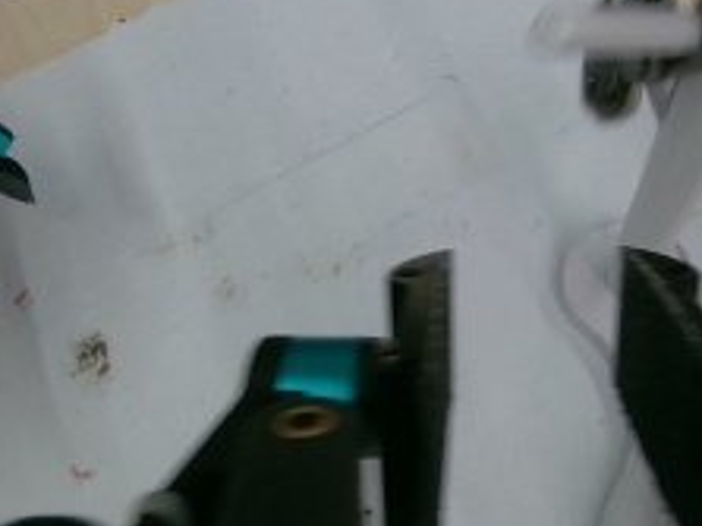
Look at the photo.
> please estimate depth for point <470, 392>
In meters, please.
Close to 0.300m.
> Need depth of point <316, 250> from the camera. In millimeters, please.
The camera is 341mm from point <316, 250>.
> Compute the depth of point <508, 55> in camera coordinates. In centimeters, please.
34.8cm from the camera.
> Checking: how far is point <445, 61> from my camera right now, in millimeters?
Estimated at 356mm.
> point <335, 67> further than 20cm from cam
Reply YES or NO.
YES
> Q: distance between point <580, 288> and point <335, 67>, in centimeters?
Best guess: 17.6cm.
